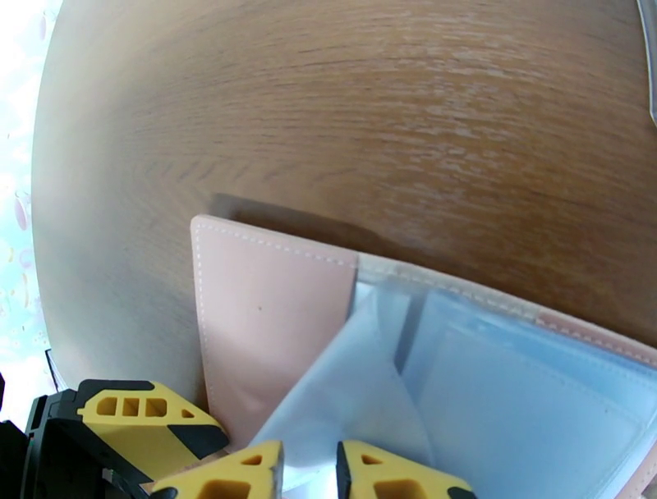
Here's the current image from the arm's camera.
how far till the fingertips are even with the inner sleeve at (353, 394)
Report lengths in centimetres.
About 0.8 cm.
